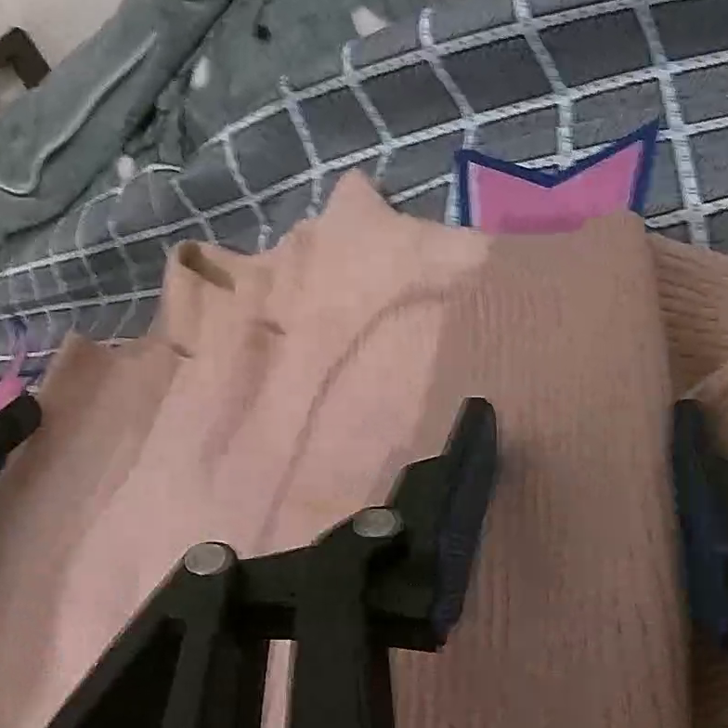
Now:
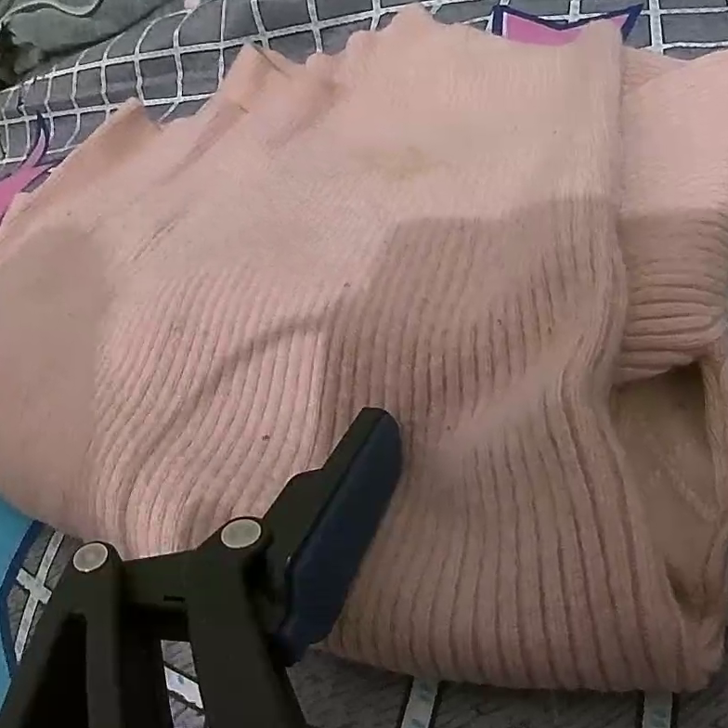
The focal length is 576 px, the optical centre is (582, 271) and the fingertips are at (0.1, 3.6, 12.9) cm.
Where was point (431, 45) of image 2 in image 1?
[376, 253]
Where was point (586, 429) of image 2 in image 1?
out of view
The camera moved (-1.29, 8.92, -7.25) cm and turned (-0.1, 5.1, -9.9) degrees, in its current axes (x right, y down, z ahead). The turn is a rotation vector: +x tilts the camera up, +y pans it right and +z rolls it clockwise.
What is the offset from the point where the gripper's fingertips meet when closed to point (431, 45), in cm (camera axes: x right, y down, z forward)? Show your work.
Match in image 1: (376, 253)
Lens distortion: too large to triangulate
Depth by eye ≈ 26.2 cm
Right of the camera ≈ -7.4 cm
Down from the camera ≈ -11.2 cm
From the fingertips = (right, down, depth) − fingertips = (-7.4, -11.2, 26.2) − (0.1, 3.6, 12.9) = (-7.5, -14.8, 13.3) cm
Is that point where the fingertips would close? no
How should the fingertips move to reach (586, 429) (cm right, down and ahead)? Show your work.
Match in image 1: out of view, so can't triangulate
Depth by eye ≈ 10.1 cm
Right of the camera = (x − centre x) × depth / focal length = (586 − 582) × 10.1 / 576 = 0.1 cm
Down from the camera = (y − centre y) × depth / focal length = (429 − 271) × 10.1 / 576 = 2.8 cm
From the fingertips = (right, down, depth) − fingertips = (0.1, 2.8, 10.1) − (0.1, 3.6, 12.9) = (0.0, -0.8, -2.8) cm
Is that point where the fingertips would close? maybe
